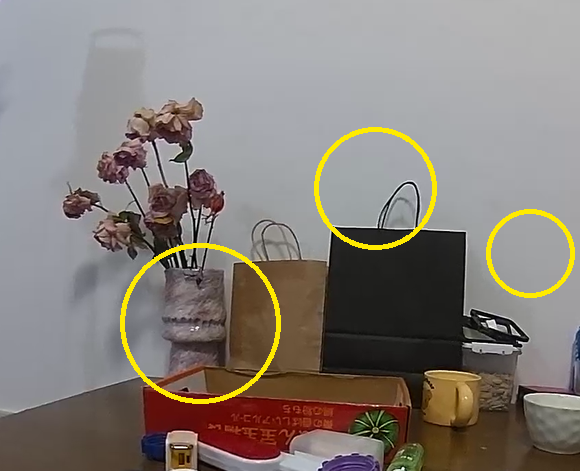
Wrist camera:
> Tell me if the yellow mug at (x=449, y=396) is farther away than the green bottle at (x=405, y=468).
yes
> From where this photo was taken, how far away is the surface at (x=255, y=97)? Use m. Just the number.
1.151
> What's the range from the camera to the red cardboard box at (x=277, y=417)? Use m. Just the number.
0.564
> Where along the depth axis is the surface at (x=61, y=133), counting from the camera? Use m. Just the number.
1.289
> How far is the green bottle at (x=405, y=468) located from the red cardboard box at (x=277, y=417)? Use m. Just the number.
0.172
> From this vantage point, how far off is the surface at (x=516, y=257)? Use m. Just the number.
0.964
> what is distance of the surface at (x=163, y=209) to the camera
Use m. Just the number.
0.935
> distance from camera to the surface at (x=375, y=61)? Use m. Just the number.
1.092
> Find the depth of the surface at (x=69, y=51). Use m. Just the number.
1.327
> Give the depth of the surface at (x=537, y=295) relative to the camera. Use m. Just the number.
0.943
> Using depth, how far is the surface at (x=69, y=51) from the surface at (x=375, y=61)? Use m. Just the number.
0.862
